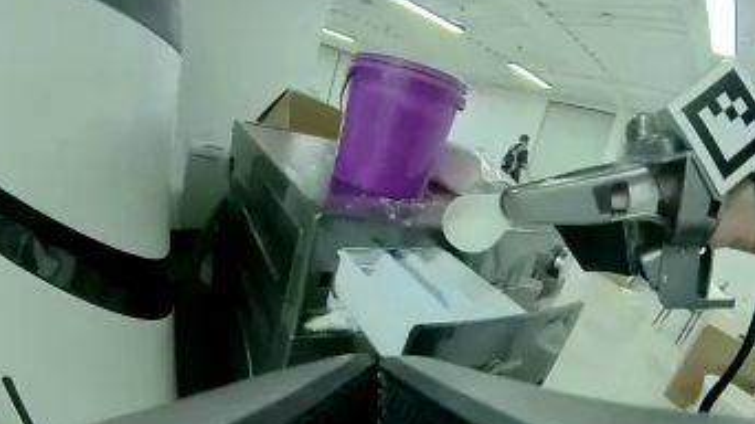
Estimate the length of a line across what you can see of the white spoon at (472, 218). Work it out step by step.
Actual size: about 4.8 cm
Opposite edges: (464, 194), (484, 250)
Apparent size = sqrt((484 - 464)^2 + (250 - 194)^2) = 59 px
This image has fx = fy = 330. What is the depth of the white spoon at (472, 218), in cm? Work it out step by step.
Depth = focal length * actual size / apparent size = 330 * 4.8 / 59 = 26.8 cm
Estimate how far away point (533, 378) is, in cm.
26.9
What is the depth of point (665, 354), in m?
2.43
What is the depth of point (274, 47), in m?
1.54
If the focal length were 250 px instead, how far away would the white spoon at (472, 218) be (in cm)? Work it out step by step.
Depth = focal length * actual size / apparent size = 250 * 4.8 / 59 = 20.3 cm
